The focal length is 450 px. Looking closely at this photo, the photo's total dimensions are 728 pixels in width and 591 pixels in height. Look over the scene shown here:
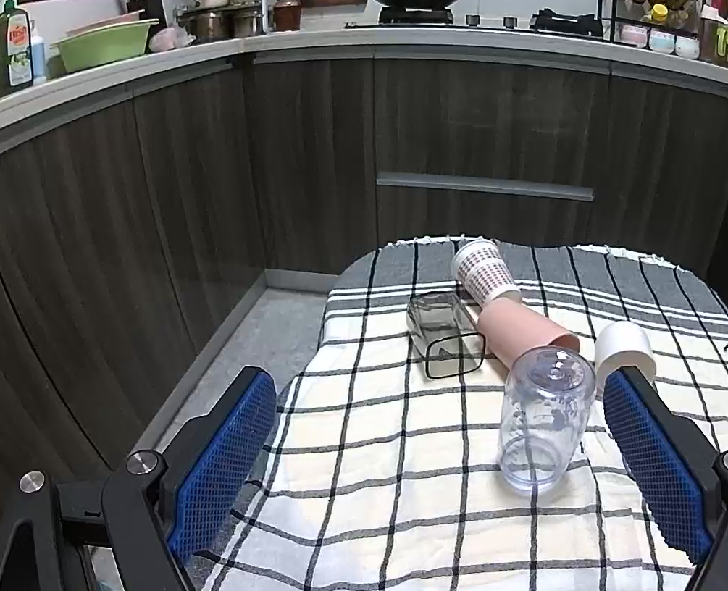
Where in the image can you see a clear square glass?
[445, 334]

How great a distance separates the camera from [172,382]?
1.024m

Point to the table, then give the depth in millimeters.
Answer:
[397,458], 396 millimeters

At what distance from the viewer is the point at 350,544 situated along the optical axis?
1.057 feet

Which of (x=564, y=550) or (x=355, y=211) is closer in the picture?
(x=564, y=550)

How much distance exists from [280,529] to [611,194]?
111.9 centimetres

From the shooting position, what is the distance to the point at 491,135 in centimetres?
104.4

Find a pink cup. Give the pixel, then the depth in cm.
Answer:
(529,331), 43.6 cm

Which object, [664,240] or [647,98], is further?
[664,240]

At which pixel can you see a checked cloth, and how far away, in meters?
(416, 526), 0.333 meters

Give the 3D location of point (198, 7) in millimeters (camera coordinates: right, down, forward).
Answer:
(-687, -1055, 1354)

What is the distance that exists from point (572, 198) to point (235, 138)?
94.6cm

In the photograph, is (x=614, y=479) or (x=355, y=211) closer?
(x=614, y=479)

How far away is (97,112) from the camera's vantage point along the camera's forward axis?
2.165ft

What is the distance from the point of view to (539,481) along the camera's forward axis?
1.124 ft

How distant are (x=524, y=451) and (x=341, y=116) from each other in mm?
1018

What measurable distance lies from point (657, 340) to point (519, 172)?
2.337ft

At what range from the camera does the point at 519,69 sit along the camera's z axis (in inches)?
36.59

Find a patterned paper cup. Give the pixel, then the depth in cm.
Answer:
(483, 271), 55.9 cm

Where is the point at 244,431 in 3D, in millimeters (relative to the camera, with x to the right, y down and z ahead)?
(-28, 32, 98)

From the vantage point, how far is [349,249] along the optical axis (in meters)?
1.354

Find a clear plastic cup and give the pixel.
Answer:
(545,419)

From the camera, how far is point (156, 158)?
0.860m
